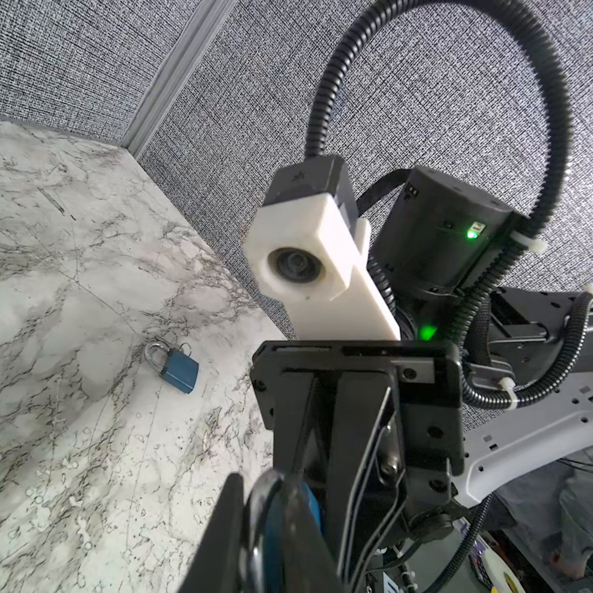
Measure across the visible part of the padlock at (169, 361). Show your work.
Actual size ≈ 7.3 cm
Edge pixels: (146, 344), (195, 382)
Size in pixels = √((195 - 146)² + (382 - 344)²) = 62 px
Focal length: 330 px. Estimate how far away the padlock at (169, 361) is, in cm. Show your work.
Distance = focal length · actual size / size in pixels = 330 · 7.3 / 62 = 38.9 cm
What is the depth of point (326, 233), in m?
0.11
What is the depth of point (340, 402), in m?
0.14
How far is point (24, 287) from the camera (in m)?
0.33
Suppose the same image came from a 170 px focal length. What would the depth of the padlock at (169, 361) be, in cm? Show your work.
Distance = focal length · actual size / size in pixels = 170 · 7.3 / 62 = 20.0 cm
